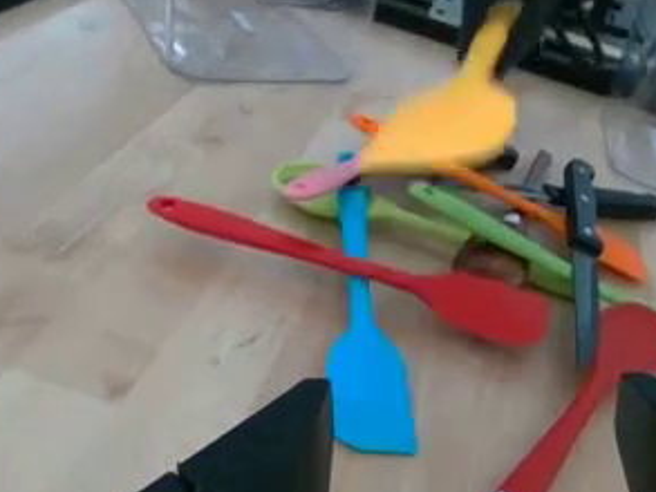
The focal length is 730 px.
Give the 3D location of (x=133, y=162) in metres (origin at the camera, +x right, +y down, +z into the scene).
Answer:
(-0.111, -0.048, 0.435)

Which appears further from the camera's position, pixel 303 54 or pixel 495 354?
pixel 303 54

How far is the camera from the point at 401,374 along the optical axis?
327 millimetres

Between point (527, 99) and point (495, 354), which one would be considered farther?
point (527, 99)

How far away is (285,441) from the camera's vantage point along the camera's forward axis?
83 millimetres

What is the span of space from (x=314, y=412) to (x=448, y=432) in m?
0.234

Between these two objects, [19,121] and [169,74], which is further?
[169,74]

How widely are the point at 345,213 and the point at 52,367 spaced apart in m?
0.169

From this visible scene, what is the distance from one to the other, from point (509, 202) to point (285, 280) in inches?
6.14

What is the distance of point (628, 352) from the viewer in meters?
0.351

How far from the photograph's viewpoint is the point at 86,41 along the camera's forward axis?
1.798 feet

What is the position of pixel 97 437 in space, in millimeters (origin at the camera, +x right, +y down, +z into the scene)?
(-86, 72, 280)

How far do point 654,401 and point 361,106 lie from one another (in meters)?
0.487

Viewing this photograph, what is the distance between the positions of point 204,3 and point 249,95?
0.228 ft

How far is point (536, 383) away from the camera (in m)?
0.346

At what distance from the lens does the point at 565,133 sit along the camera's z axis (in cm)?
60.2

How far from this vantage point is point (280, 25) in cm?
52.8

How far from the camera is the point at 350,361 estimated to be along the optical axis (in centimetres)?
32.8

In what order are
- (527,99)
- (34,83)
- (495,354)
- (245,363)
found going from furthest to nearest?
1. (527,99)
2. (34,83)
3. (495,354)
4. (245,363)

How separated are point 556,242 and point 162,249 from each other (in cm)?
23.3

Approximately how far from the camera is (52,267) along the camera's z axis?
35.1 cm

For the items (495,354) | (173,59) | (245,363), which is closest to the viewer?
(245,363)

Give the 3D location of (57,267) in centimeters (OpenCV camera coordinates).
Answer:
(-12.5, 1.0, 35.2)
